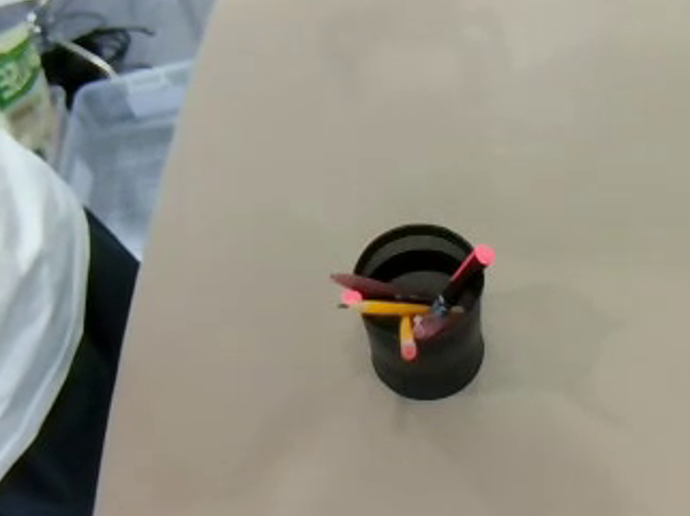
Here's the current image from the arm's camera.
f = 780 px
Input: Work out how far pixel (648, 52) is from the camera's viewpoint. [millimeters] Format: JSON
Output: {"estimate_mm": 690}
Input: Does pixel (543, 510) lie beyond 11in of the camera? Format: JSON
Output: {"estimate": true}
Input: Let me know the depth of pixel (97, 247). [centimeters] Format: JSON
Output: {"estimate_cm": 85.3}
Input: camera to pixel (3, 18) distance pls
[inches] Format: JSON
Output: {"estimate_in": 69.0}
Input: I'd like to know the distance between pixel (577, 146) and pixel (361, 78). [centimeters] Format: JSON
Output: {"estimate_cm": 21.2}
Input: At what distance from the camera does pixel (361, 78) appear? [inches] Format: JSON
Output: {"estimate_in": 28.3}
